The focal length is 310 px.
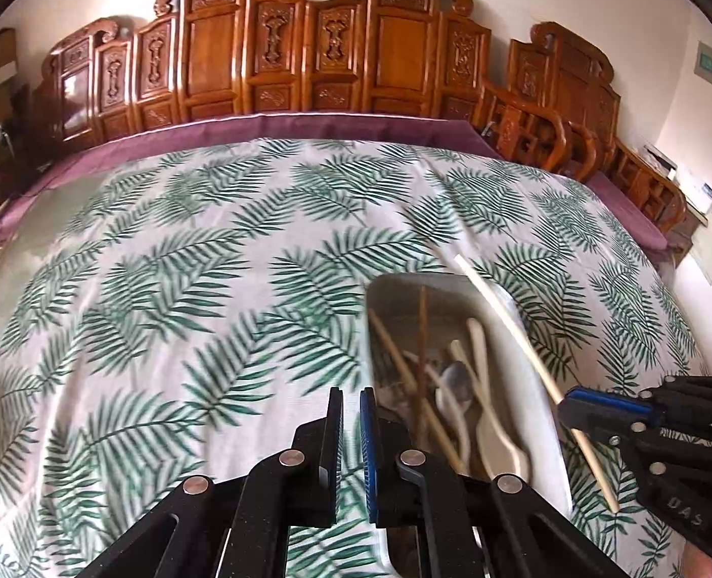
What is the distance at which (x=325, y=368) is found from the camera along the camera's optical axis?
234 mm

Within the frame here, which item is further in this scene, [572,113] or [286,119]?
[572,113]

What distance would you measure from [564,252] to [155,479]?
53.9 centimetres

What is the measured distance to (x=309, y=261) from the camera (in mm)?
311

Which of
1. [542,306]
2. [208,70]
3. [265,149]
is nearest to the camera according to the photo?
[542,306]

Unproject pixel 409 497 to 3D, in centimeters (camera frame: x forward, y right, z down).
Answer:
(6.5, 1.4, 5.2)

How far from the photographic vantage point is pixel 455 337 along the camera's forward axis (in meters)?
0.26

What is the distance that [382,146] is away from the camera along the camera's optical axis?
52.5cm

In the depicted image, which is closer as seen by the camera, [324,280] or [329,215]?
[324,280]

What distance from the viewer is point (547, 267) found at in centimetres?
35.2

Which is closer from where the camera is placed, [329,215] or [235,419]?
[235,419]

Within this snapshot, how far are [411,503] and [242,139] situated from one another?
941 mm

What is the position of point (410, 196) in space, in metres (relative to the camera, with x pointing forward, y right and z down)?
(0.414, 0.075, -0.129)

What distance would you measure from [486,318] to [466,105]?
1.13 m

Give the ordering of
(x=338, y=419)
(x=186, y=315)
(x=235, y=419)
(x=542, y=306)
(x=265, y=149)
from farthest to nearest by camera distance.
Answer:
(x=265, y=149) > (x=542, y=306) > (x=186, y=315) > (x=235, y=419) > (x=338, y=419)

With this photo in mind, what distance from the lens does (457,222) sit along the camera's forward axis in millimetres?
384

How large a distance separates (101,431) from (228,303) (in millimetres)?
166

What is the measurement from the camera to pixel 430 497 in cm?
6.0

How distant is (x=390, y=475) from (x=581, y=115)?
1.66m

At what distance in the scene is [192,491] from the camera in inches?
2.31

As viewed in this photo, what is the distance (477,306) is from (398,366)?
0.10 meters

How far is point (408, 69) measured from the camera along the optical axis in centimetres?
94.3

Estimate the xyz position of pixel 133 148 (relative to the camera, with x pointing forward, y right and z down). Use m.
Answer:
(0.802, -0.768, -0.517)
